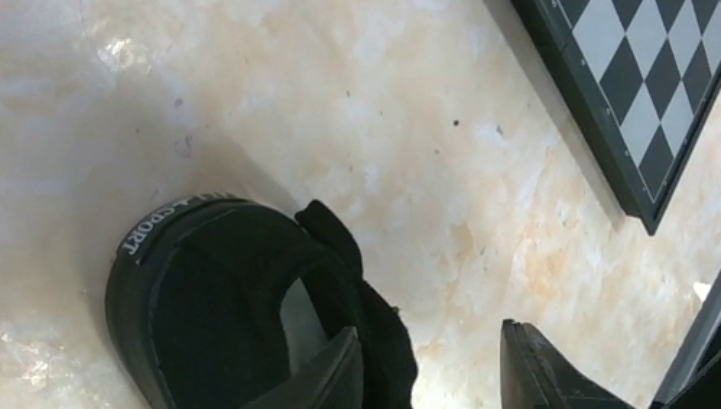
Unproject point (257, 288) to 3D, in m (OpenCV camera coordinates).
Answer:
(-0.024, 0.020, 0.154)

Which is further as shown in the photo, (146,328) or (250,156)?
(250,156)

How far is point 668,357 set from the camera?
1.570 feet

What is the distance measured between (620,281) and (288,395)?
1.188 feet

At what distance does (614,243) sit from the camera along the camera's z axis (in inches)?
15.52

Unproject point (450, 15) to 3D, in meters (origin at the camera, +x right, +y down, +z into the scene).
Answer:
(0.039, -0.082, 0.275)

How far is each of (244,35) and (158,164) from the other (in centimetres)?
5.1

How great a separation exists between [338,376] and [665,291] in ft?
1.391

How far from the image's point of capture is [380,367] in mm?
197

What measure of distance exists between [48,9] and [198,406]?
0.115m

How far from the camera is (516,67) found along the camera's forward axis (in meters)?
0.308

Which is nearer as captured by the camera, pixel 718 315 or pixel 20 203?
pixel 20 203

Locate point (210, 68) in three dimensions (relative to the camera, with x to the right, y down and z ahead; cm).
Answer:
(-4.7, -4.3, 21.1)

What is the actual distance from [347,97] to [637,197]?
0.215 meters

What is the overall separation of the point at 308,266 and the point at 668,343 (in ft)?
1.393

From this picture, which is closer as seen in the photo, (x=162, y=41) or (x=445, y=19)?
(x=162, y=41)

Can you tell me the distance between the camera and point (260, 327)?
161mm

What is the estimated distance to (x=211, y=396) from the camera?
18.0cm

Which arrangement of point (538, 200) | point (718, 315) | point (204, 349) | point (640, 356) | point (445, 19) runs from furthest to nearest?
point (718, 315) → point (640, 356) → point (538, 200) → point (445, 19) → point (204, 349)

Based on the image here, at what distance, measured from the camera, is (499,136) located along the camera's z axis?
12.04 inches

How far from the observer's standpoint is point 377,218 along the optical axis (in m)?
0.263

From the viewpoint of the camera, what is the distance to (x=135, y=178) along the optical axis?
0.655ft

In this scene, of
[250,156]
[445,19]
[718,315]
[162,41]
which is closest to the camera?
[162,41]
